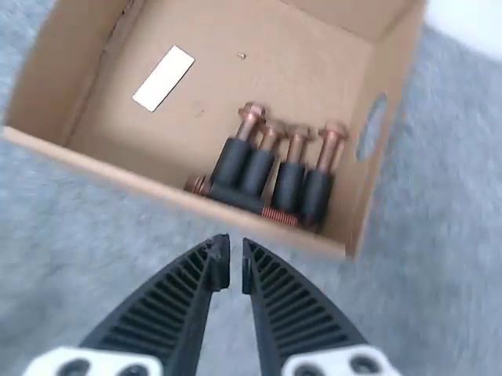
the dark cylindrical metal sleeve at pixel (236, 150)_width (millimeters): 18
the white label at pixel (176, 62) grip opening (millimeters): 19
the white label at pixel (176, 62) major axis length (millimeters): 50
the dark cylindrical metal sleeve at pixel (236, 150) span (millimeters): 33
